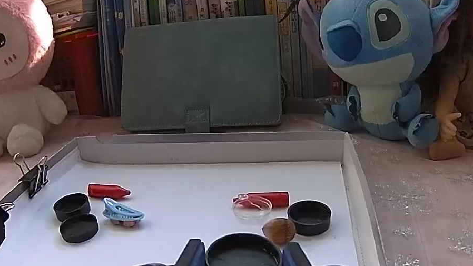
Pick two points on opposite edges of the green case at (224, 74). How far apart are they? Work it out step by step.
Physical size ≈ 21.4 cm
Endpoints: (122, 82), (280, 70)
Apparent size = √((280 - 122)² + (82 - 70)²) = 158 px
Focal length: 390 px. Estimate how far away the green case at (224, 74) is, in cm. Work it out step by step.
Depth = focal length · physical size / apparent size = 390 · 21.4 / 158 = 52.8 cm
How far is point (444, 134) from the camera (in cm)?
37.4
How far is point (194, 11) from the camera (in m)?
0.55
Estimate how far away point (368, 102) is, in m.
0.43
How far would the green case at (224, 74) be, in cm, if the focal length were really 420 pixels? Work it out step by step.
Depth = focal length · physical size / apparent size = 420 · 21.4 / 158 = 56.9 cm
